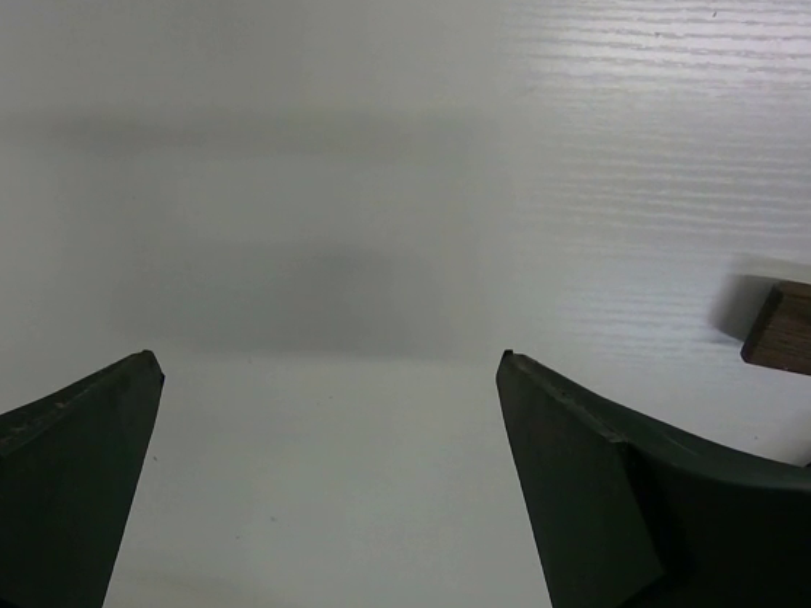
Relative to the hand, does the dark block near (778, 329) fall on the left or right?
right
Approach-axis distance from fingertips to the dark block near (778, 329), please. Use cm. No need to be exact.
around 4 cm
